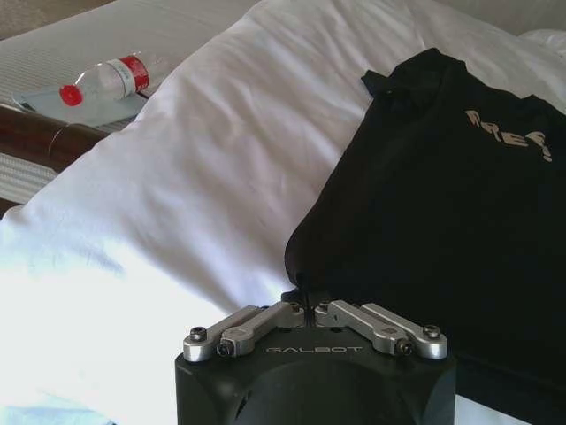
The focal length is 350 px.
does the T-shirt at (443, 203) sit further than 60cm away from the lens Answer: no
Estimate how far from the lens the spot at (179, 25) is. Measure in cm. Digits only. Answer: 99.5
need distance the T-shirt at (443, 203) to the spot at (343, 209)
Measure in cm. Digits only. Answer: 13.1
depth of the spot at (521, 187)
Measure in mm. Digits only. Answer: 439
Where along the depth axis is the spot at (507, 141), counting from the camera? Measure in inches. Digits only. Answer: 21.0
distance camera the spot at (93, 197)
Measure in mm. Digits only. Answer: 241
